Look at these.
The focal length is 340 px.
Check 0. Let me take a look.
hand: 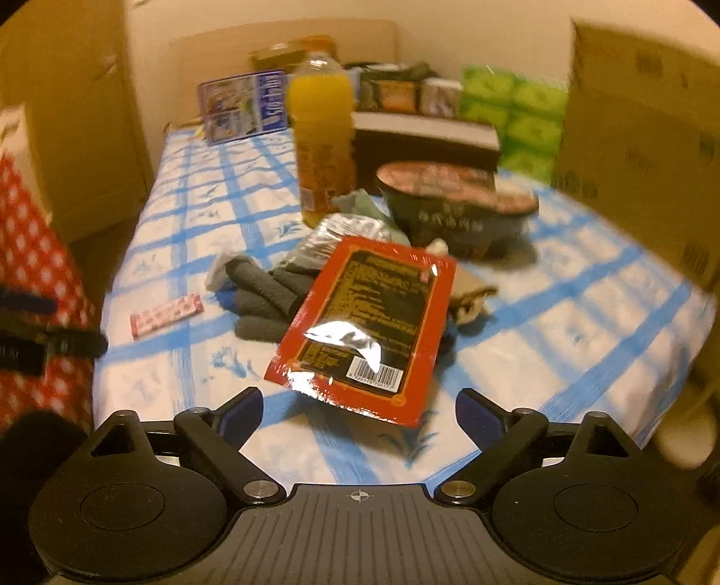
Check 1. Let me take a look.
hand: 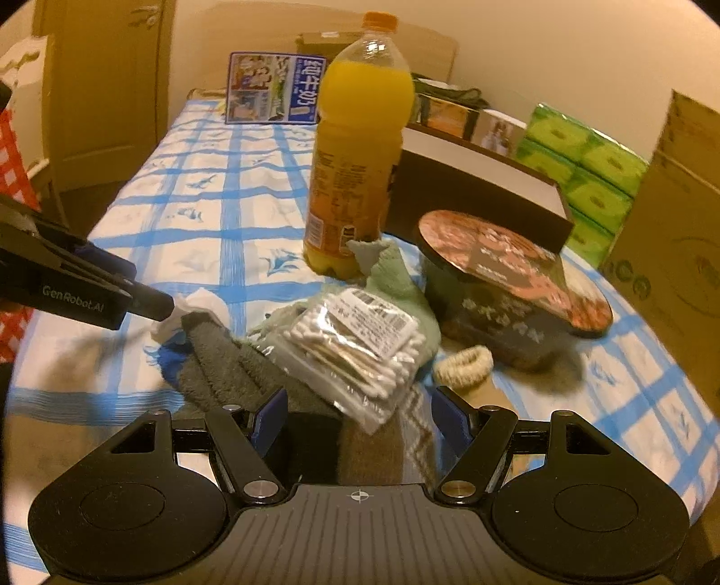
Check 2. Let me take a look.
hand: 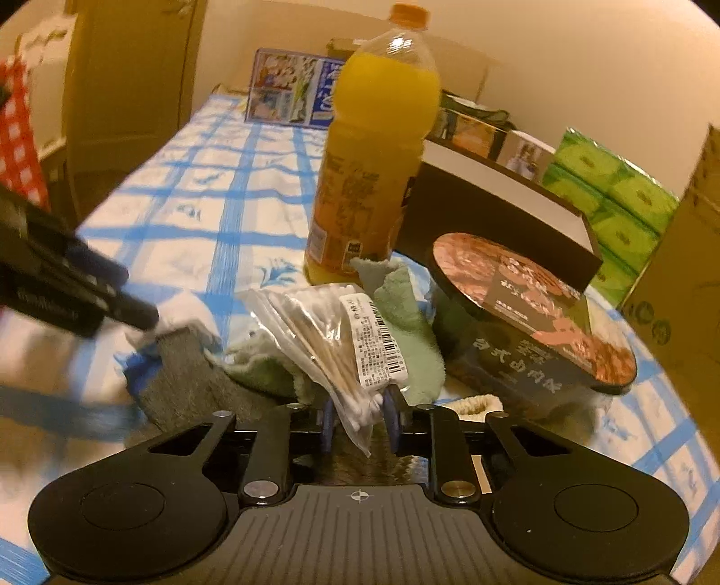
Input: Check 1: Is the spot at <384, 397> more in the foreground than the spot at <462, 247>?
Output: yep
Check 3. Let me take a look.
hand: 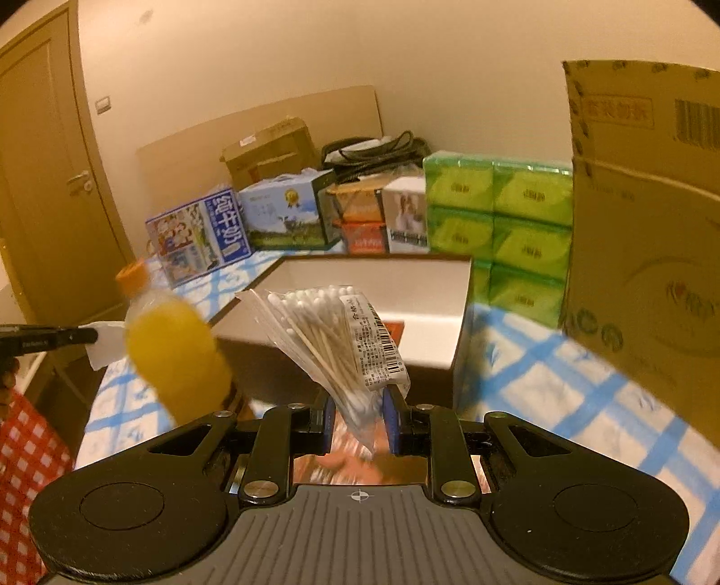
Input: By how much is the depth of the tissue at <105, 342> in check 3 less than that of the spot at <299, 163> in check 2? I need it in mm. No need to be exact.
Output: 284 millimeters
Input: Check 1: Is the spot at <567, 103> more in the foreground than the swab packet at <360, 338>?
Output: nope
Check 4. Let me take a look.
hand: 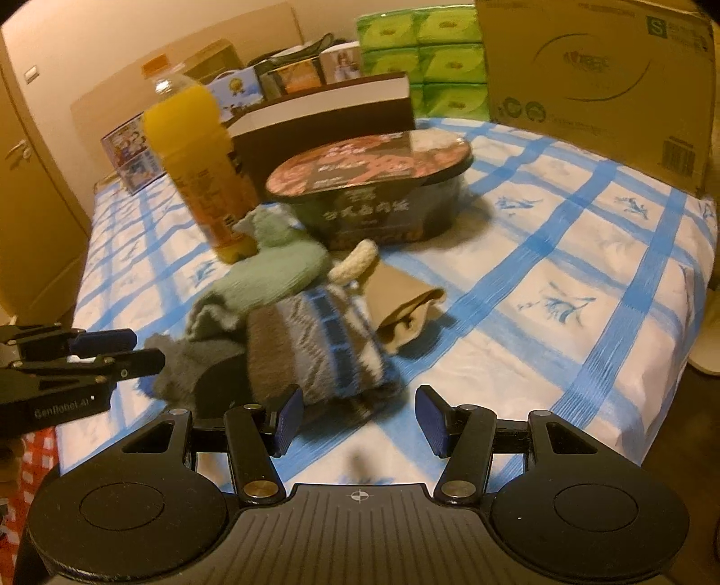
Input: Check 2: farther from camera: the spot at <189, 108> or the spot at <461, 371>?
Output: the spot at <189, 108>
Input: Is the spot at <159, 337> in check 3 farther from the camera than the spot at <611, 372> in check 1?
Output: nope
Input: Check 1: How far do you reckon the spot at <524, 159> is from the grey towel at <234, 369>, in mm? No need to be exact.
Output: 658 millimeters
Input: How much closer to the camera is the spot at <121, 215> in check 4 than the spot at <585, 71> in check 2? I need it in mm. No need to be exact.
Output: 172 millimeters
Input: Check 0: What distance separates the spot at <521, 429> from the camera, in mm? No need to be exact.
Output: 85 millimeters
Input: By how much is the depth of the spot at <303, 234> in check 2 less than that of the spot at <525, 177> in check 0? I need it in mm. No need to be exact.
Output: 257 millimeters
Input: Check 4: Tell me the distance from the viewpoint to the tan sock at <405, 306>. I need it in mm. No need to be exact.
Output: 241 millimeters
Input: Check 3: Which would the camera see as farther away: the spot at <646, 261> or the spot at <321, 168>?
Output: the spot at <321, 168>
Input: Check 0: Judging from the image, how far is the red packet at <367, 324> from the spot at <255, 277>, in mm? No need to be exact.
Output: 146 millimeters
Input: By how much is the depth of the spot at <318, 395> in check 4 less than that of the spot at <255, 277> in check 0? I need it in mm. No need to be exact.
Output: 142 millimeters
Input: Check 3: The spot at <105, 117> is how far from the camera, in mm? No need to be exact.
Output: 1136 millimeters
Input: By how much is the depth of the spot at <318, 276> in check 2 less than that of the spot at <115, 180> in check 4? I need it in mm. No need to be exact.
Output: 808 millimeters
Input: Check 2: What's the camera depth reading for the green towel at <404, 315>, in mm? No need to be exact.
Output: 263 millimeters
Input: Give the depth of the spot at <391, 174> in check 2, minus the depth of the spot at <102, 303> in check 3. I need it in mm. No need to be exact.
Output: -1291 millimeters
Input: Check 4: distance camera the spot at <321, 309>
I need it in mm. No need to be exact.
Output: 230 millimeters
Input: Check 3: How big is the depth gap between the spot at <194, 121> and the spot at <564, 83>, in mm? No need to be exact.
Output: 674 millimeters
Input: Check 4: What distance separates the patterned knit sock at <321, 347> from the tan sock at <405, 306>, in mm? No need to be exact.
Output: 73 millimeters
